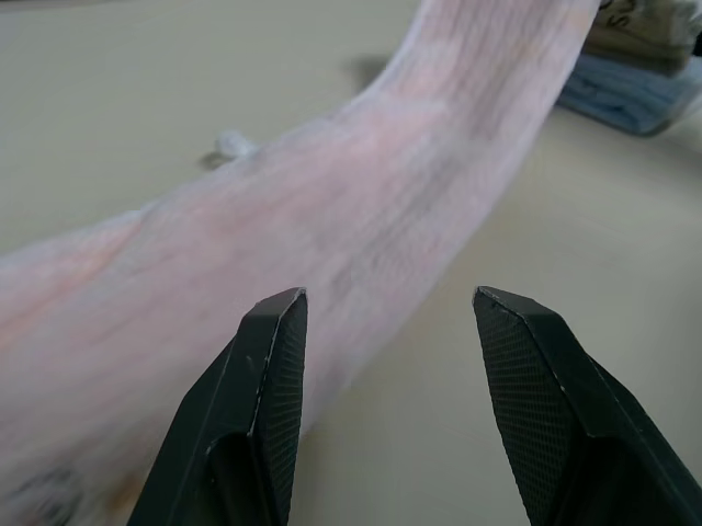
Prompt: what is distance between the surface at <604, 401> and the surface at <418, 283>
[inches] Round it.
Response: 4 inches.

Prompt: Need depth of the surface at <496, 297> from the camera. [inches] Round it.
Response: 4 inches.

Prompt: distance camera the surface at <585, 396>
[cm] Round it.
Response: 6 centimetres.

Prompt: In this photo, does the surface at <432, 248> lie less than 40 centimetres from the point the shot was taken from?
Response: Yep.

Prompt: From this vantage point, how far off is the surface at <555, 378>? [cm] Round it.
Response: 7 centimetres.

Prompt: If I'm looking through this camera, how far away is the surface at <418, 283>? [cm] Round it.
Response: 17 centimetres.

